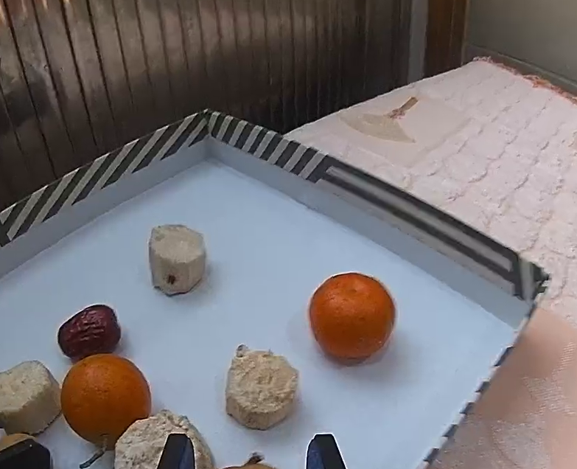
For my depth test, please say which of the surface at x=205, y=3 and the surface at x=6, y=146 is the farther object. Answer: The surface at x=205, y=3
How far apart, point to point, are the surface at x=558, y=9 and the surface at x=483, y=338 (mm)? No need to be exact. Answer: 655 mm
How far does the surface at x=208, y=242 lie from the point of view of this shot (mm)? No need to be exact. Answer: 236 mm
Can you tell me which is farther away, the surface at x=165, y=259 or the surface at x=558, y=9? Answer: The surface at x=558, y=9
